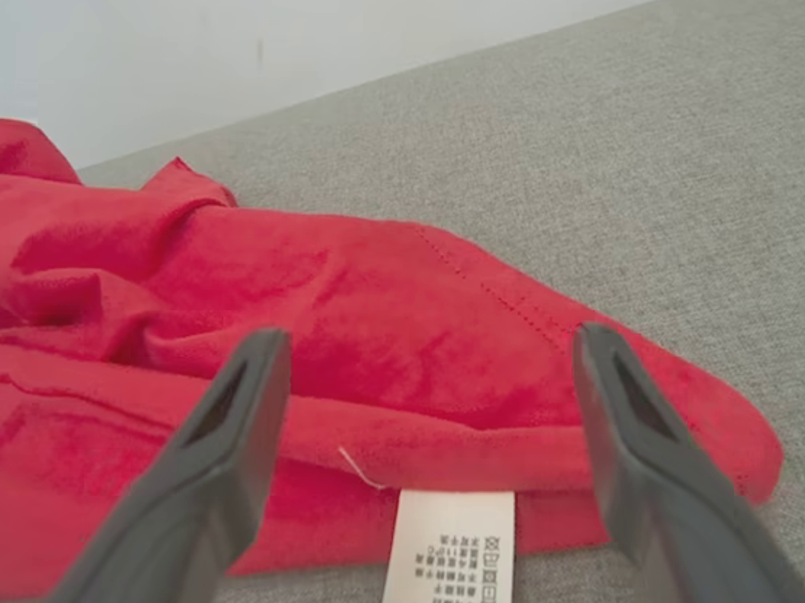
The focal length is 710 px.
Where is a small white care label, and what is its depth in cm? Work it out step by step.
Position in the image: (447, 570)
Endpoints: (388, 568), (512, 575)
Size in pixels = sqrt((512 - 388)^2 + (575 - 568)^2) = 124 px
Actual size ≈ 2.7 cm
Distance = focal length * actual size / size in pixels = 710 * 2.7 / 124 = 15.5 cm
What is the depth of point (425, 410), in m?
0.184
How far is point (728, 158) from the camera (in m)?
0.252
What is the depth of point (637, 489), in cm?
8.2
